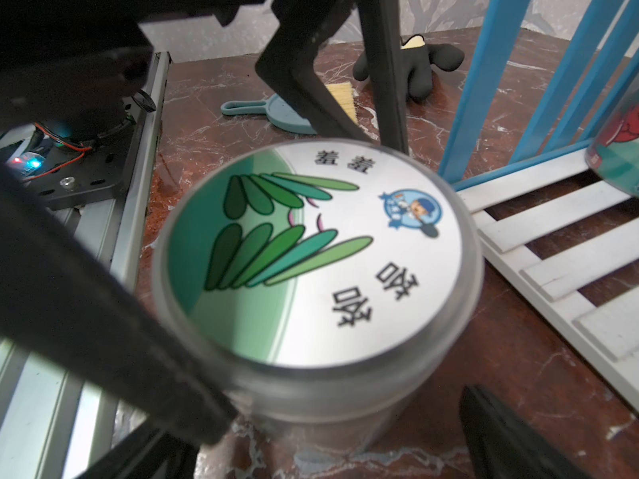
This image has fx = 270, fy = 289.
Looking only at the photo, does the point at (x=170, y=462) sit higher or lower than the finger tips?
Lower.
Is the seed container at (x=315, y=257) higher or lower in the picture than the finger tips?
Higher.
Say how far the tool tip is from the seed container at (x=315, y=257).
Roughly 57 millimeters.
